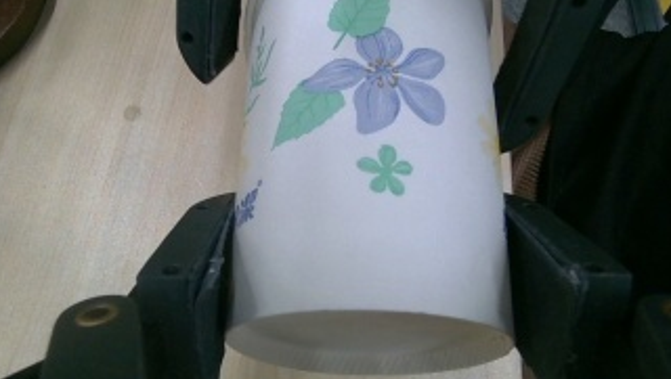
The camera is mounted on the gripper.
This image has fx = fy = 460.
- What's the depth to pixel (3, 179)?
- about 0.146 m
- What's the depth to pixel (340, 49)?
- about 0.076 m
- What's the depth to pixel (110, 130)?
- about 0.160 m
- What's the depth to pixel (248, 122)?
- about 0.085 m
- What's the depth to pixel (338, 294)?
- about 0.061 m
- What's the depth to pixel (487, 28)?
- about 0.101 m
